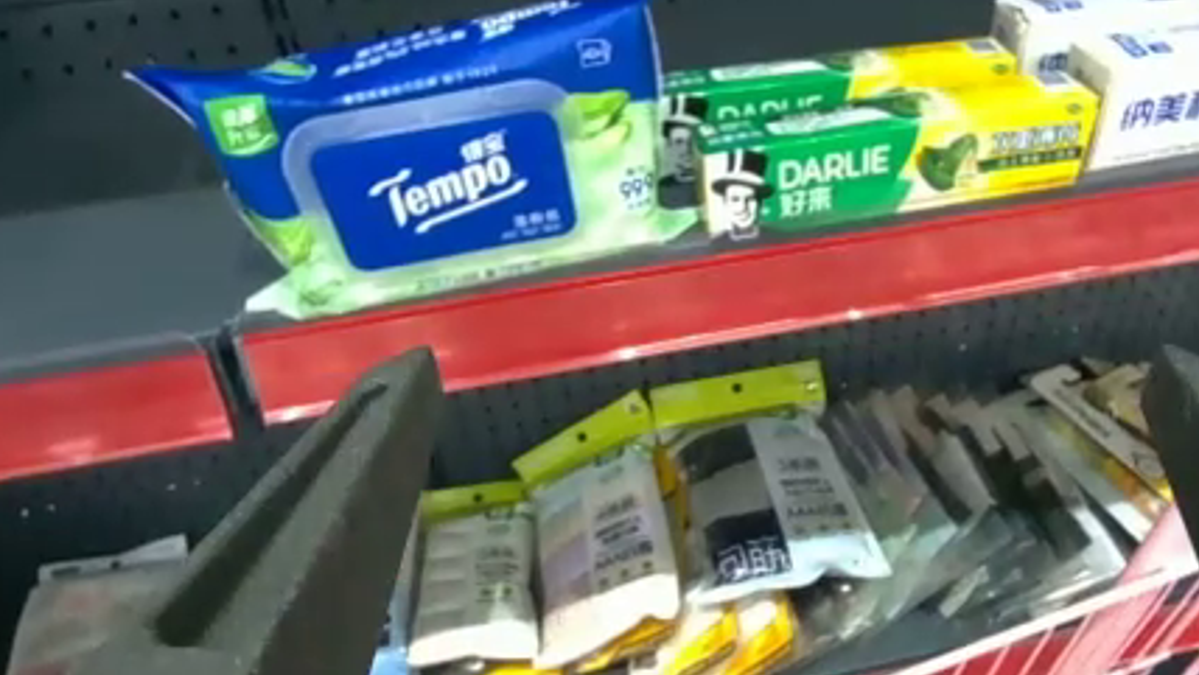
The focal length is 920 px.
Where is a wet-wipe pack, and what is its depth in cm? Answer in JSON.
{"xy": [435, 155], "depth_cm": 37.0}
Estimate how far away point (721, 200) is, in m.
0.427
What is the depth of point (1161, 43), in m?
0.460
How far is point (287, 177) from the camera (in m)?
0.359
